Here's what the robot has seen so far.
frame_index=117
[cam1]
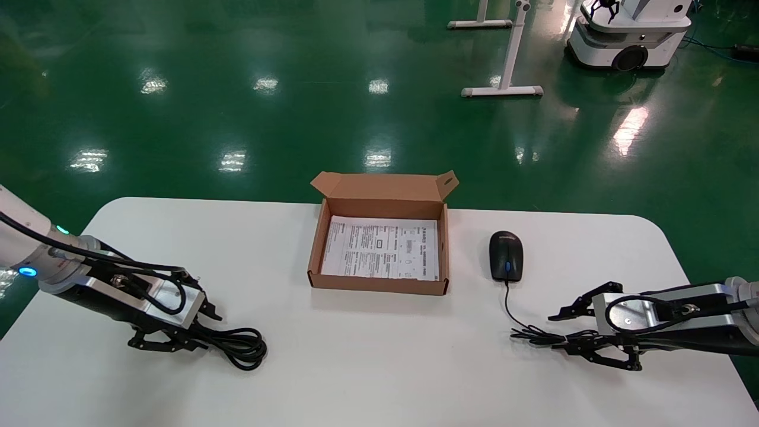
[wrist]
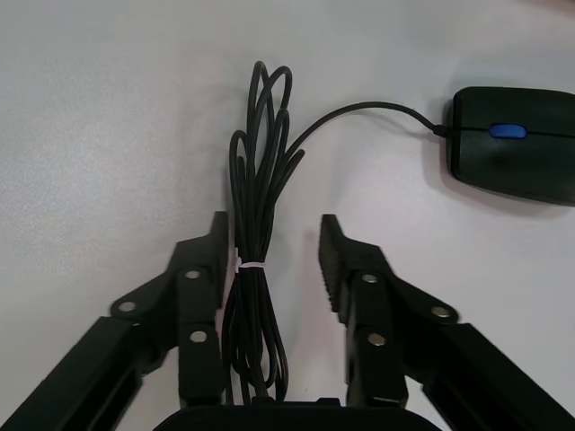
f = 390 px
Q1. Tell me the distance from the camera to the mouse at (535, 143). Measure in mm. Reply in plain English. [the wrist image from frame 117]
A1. From the lens, the mouse at (535, 143) is about 218 mm away.

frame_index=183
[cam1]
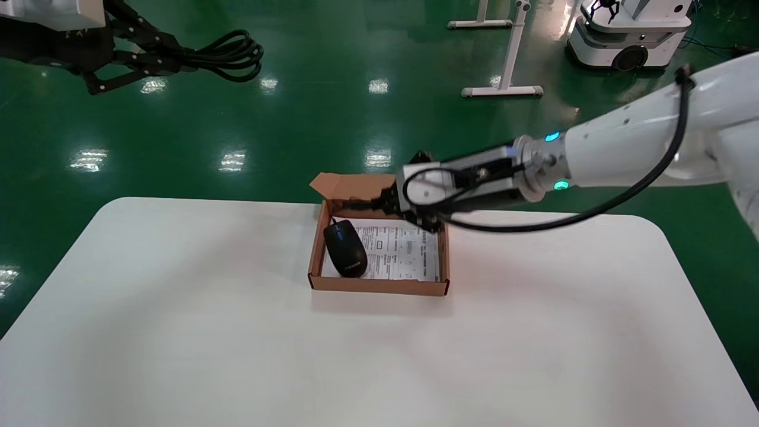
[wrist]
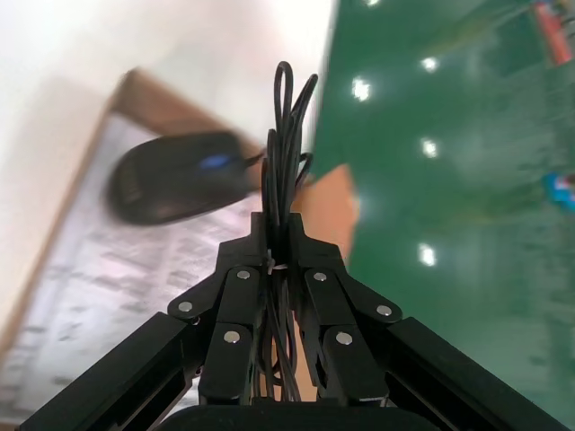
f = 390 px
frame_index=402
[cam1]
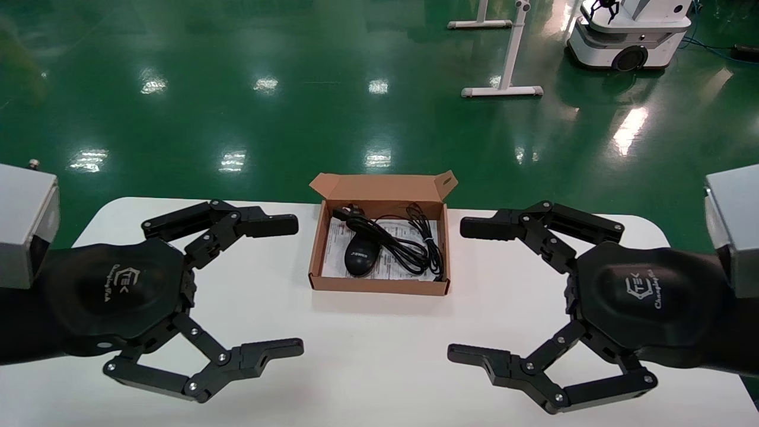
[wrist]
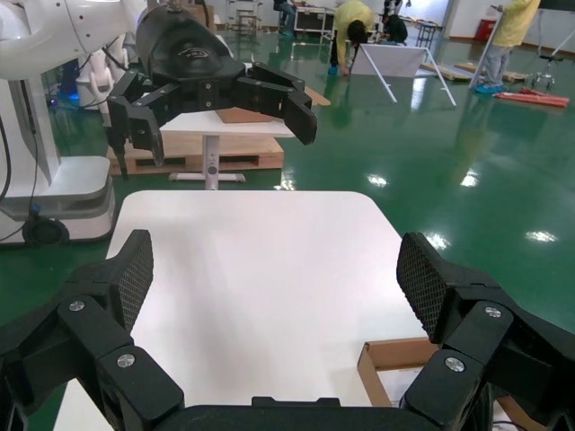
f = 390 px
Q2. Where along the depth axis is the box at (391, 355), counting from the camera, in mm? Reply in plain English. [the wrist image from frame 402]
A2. Relative to the camera, the box at (391, 355) sits at a depth of 539 mm.

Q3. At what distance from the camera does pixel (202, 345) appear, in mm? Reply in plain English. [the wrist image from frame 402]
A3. The camera's distance to pixel (202, 345) comes out to 562 mm.

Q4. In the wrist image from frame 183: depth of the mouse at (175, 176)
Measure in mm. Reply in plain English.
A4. The camera is separated from the mouse at (175, 176) by 271 mm.

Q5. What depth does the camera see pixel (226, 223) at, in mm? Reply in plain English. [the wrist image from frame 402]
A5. Pixel (226, 223) is at a depth of 824 mm.

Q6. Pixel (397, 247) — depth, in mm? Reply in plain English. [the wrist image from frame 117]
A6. The z-distance from the camera to pixel (397, 247) is 224 mm.

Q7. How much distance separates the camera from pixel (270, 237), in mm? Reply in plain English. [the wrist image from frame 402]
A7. The camera is separated from pixel (270, 237) by 793 mm.

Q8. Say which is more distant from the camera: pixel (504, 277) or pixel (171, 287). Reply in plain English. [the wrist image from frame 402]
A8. Depth comparison of pixel (504, 277) and pixel (171, 287): the farther is pixel (504, 277).

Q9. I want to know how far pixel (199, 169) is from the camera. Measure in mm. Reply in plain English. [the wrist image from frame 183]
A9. The estimated depth of pixel (199, 169) from the camera is 277 mm.

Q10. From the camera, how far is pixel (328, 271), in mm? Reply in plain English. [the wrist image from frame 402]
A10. Measured from the camera, pixel (328, 271) is 717 mm away.

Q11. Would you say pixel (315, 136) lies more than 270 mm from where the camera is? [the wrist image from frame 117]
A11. no

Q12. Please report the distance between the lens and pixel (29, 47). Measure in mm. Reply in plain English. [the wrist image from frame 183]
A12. The camera is separated from pixel (29, 47) by 268 mm.

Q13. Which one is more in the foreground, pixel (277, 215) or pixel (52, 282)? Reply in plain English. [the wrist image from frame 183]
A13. Looking at pixel (277, 215) and pixel (52, 282), the camera sits closer to pixel (277, 215).

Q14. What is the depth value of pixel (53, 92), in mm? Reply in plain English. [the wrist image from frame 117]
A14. Pixel (53, 92) appears at a camera distance of 177 mm.

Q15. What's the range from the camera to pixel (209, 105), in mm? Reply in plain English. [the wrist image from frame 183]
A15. The range from the camera to pixel (209, 105) is 357 mm.

